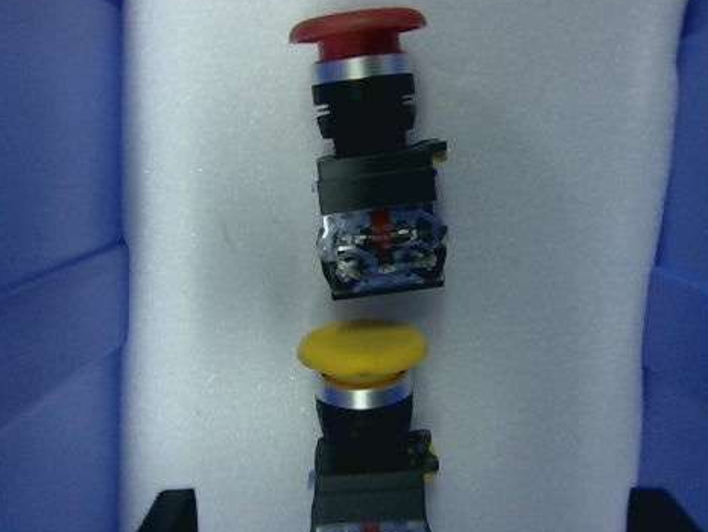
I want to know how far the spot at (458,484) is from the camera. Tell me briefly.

Around 23.7 cm.

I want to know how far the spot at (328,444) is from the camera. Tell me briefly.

Around 21.7 cm.

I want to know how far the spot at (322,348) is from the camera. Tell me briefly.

Around 20.3 cm.

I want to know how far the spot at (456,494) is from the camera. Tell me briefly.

Around 23.7 cm.

